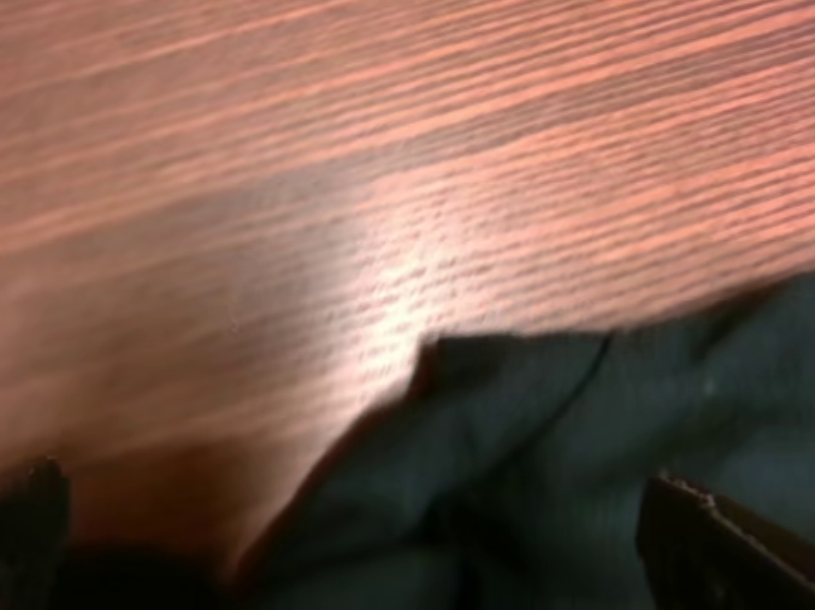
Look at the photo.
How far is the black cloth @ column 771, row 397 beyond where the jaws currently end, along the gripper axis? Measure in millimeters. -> About 71 millimeters, forward only.
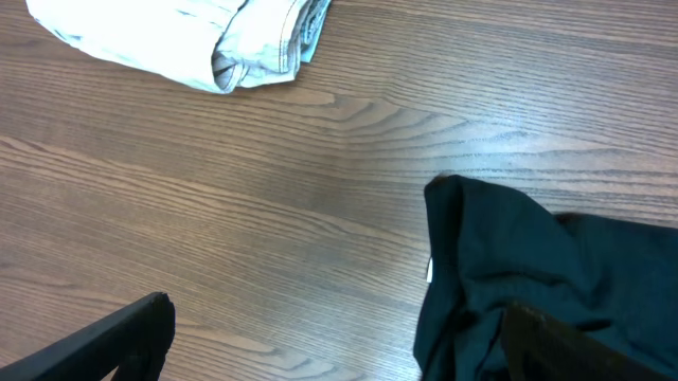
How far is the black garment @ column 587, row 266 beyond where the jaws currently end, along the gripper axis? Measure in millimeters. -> About 166 millimeters, forward only.
